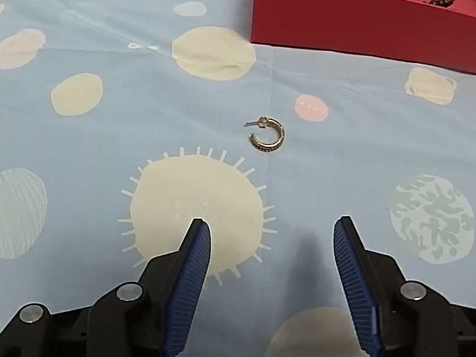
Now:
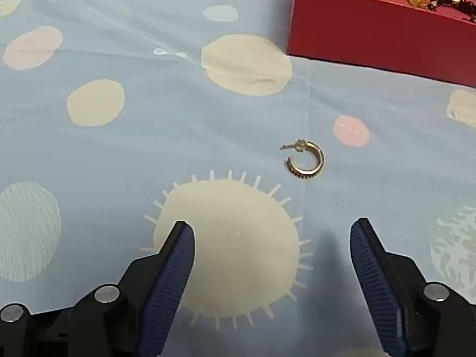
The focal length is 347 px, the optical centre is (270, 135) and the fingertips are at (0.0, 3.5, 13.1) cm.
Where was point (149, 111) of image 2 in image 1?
[125, 99]
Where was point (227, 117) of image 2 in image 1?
[195, 100]
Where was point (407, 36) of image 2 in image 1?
[368, 21]
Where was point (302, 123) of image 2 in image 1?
[264, 103]
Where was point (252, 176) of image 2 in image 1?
[219, 151]
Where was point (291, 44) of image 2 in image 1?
[254, 33]
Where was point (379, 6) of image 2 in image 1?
out of view
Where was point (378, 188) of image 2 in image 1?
[337, 158]
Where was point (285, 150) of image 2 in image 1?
[248, 127]
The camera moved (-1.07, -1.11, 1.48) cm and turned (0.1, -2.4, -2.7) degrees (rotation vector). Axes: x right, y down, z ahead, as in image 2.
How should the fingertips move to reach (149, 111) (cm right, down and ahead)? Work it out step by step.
Same point in image 1: (125, 99)
Lens distortion: too large to triangulate
Estimated depth ≈ 17.0 cm
Right of the camera ≈ -6.2 cm
Down from the camera ≈ -1.3 cm
From the fingertips = (right, down, depth) - fingertips = (-6.2, -1.3, 17.0) - (0.0, 3.5, 13.1) = (-6.2, -4.8, 3.9) cm
Between the fingers? no
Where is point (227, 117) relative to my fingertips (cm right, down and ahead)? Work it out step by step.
Same point in image 1: (195, 100)
Lens distortion: small
With the camera's turn undone = (195, 100) rotated by (-0.1, 2.4, 2.7) degrees = (212, 98)
Disparity in y = 98 - 117 = -19 px
Pixels from centre = 98 - 135 = -37 px
Depth = (focal length × move down - pixels from centre × move ahead) / disparity = (347 × (-1.11) - (-37) × 1.48) / (-19) = (-385.17 - (-54.76)) / (-19) = -330.41 / (-19) = 17.4 cm
Right of the camera = (x - centre x) × depth / focal length = (227 - 270) × 17.4 / 347 = -2.2 cm
Down from the camera = (y - centre y) × depth / focal length = (117 - 135) × 17.4 / 347 = -0.9 cm
From the fingertips = (right, down, depth) - fingertips = (-2.2, -0.9, 17.4) - (0.0, 3.5, 13.1) = (-2.2, -4.4, 4.3) cm
Between the fingers? no
